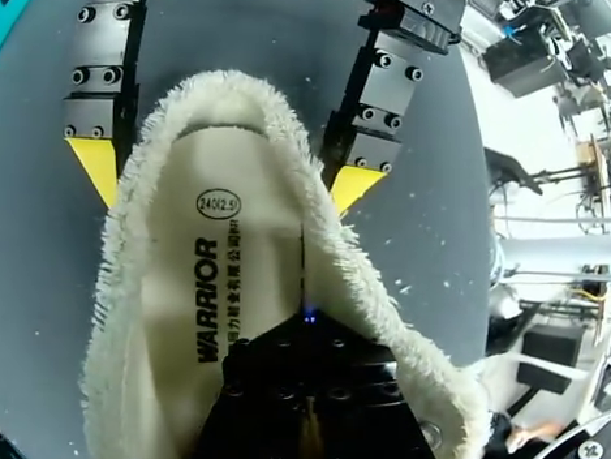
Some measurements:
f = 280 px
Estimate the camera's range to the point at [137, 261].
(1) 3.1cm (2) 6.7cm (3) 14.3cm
2
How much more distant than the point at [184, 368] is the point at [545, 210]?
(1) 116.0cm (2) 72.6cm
1
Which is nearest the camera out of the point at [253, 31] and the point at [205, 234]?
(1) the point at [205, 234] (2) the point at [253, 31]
1
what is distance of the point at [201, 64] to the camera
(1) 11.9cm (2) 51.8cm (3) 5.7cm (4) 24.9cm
1
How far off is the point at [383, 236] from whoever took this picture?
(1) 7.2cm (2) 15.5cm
2
